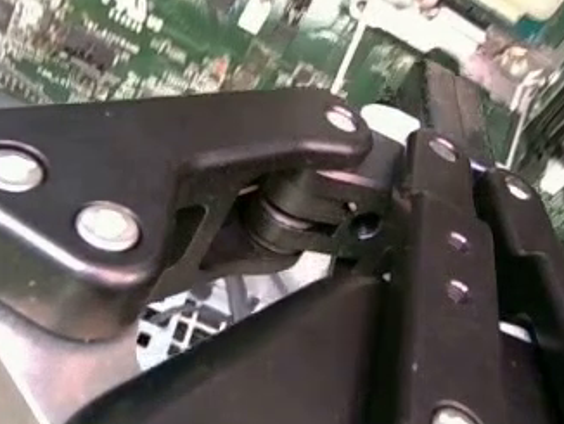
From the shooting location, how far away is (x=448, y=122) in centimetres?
13.9

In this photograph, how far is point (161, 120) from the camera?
0.093 metres

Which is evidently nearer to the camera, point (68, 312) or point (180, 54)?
point (68, 312)

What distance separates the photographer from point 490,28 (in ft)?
0.687

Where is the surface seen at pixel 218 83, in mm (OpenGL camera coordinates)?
(-21, 45, -241)

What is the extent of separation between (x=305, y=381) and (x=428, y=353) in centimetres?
1.3

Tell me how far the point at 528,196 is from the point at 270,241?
0.160 ft

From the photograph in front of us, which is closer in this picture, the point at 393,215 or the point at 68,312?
the point at 68,312

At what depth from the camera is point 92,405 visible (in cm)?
6.2

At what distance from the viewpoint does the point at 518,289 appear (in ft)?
0.328

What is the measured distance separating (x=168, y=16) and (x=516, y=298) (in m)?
0.166

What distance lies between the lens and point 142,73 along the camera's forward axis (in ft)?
0.797

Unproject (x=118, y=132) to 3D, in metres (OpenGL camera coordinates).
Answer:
(-0.020, 0.010, -0.087)

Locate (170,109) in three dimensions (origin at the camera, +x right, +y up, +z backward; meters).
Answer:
(-0.015, 0.014, -0.096)

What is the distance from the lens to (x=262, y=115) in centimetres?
10.5

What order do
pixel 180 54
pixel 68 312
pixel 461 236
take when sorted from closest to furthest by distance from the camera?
pixel 68 312, pixel 461 236, pixel 180 54

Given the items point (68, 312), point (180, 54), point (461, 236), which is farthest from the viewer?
point (180, 54)

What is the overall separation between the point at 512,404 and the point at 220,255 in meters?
0.049

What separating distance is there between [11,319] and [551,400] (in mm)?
61

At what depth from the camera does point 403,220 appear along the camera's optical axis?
9.6cm

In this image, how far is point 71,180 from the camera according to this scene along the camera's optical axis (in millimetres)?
76

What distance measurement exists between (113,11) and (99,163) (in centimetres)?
16.4

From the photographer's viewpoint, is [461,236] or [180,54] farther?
[180,54]
